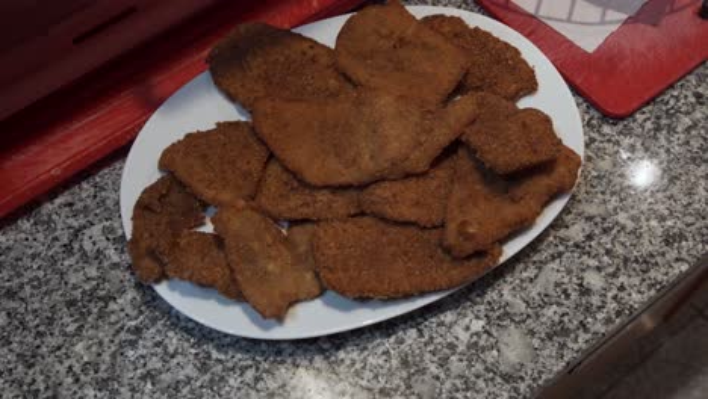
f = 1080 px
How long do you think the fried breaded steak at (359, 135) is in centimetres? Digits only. 15.7
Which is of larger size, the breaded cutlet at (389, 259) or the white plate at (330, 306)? white plate
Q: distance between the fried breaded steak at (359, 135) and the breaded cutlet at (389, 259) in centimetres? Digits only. 9.7
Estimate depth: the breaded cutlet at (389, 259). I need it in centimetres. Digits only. 76.5
